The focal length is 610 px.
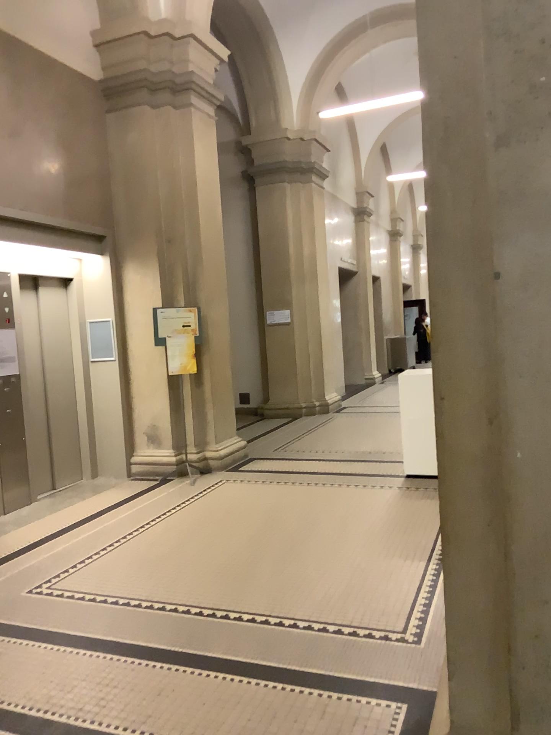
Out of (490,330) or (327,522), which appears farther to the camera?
(327,522)

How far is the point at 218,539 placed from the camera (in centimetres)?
443

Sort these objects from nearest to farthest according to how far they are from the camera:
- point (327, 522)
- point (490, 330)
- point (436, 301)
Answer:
1. point (490, 330)
2. point (436, 301)
3. point (327, 522)

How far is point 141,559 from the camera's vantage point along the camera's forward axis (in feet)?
13.5

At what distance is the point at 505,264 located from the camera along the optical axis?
59.0 inches

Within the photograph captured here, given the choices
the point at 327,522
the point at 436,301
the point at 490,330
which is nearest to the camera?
the point at 490,330

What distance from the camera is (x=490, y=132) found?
1.54 m

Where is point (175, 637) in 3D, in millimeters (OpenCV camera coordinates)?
(-499, 1398, 3061)

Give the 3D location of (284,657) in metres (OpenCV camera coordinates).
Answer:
(0.05, 1.38, 2.81)

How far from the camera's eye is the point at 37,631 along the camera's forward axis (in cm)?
321

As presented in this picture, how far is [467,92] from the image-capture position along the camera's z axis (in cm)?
167

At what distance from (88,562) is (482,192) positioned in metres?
3.57

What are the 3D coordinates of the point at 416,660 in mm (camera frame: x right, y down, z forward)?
(636, 1349, 2729)

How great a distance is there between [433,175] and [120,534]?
12.5 feet

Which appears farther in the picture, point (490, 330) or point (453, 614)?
point (453, 614)

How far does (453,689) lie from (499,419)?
92cm

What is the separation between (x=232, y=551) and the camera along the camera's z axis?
418 centimetres

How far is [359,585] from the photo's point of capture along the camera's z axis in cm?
351

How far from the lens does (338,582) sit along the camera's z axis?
11.7ft

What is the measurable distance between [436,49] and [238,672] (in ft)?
8.37

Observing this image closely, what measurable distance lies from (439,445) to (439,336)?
0.34 m

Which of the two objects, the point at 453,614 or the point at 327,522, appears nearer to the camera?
the point at 453,614

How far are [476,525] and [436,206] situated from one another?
909 millimetres
